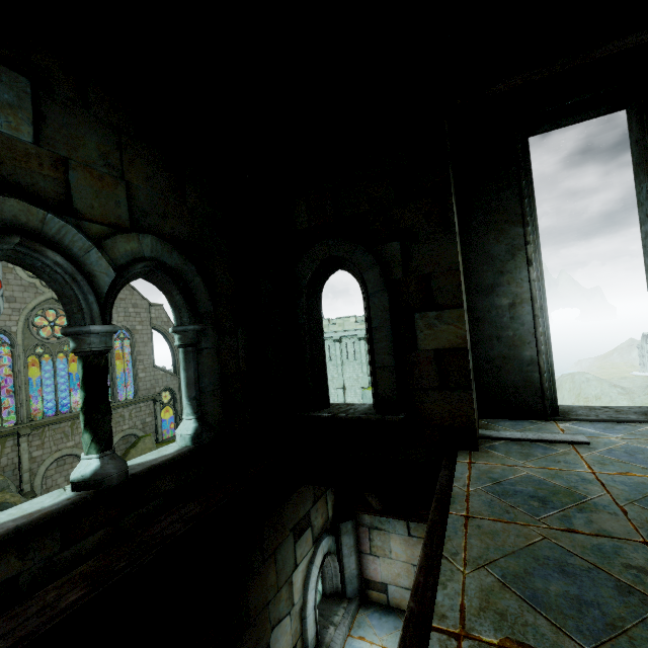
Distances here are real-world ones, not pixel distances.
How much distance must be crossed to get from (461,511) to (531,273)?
3187 mm

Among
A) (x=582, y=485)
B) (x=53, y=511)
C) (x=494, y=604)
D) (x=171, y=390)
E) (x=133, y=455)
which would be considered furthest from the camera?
(x=171, y=390)

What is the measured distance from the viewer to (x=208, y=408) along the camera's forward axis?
3.36 meters

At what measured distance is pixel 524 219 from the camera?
418 centimetres

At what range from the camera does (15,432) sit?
22641 millimetres

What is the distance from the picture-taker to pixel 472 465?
3.04 meters

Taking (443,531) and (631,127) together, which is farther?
(631,127)

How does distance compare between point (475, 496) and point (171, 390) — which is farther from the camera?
point (171, 390)

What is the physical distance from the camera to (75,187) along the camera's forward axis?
96.5 inches

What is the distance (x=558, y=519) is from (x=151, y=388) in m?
36.2

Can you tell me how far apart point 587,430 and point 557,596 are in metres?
2.80

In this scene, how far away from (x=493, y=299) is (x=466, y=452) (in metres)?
2.10

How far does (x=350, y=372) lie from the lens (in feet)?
129

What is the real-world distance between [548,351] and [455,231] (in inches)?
84.6

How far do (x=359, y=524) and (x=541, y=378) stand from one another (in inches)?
148

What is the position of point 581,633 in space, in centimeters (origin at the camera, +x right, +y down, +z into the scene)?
(108, 130, 136)

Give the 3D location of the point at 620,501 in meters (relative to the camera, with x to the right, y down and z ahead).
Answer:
(2.06, 1.24, 2.26)

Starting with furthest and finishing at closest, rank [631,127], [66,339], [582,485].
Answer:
[66,339] → [631,127] → [582,485]

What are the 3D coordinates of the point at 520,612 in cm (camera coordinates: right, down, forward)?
(90, 132, 148)

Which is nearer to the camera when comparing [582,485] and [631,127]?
[582,485]

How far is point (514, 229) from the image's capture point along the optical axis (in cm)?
424

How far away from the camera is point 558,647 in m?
1.31

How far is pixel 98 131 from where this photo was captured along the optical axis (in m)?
2.65
